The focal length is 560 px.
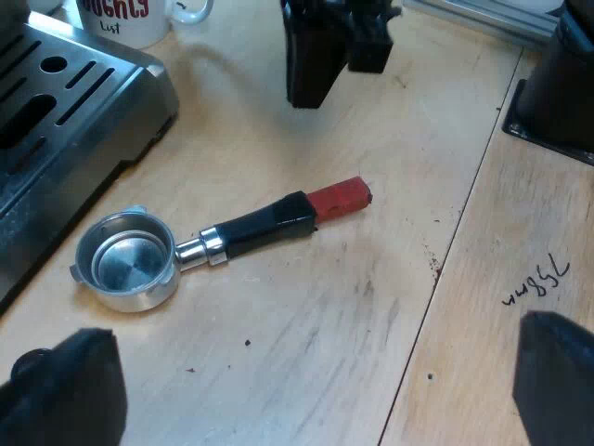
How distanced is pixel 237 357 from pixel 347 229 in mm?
131

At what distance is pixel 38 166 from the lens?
36.1 cm

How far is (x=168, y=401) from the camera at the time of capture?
1.120 ft

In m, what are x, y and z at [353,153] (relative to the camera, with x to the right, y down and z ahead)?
(0.041, -0.071, 0.476)

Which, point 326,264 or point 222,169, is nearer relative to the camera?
point 326,264

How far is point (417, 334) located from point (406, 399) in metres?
0.047

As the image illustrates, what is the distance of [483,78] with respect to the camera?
551 mm

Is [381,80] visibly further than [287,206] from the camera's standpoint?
Yes

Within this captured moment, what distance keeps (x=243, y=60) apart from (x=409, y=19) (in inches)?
7.53

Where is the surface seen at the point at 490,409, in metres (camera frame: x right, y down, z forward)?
(0.118, 0.109, 0.360)

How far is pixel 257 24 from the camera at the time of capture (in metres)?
0.563

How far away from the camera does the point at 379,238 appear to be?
428mm

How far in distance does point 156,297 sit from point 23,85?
182 mm

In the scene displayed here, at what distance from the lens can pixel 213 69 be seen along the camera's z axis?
1.700 ft

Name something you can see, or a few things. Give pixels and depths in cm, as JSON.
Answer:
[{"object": "white mug", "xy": [131, 19], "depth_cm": 49.3}, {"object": "metal holder", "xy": [125, 260], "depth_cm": 37.2}]

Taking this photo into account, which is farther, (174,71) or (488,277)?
(174,71)

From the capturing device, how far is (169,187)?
0.435 m

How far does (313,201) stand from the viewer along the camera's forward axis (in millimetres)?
409
